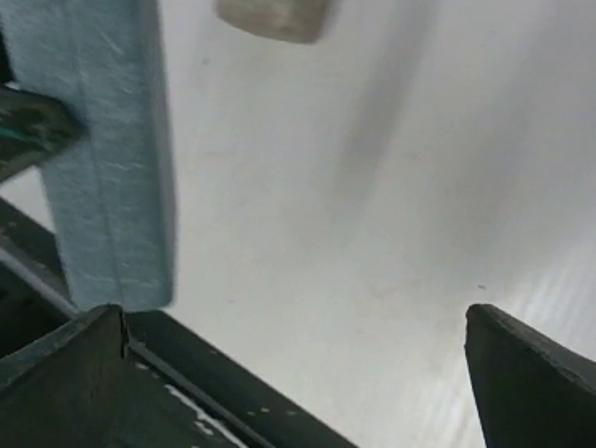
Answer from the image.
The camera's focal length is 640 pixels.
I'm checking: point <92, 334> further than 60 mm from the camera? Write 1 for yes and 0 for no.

1

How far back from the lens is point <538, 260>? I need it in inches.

11.8

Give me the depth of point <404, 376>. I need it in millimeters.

335

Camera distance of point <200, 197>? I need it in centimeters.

44.3

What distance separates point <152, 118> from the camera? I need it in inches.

6.8

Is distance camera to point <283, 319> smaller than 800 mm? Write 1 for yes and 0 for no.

1

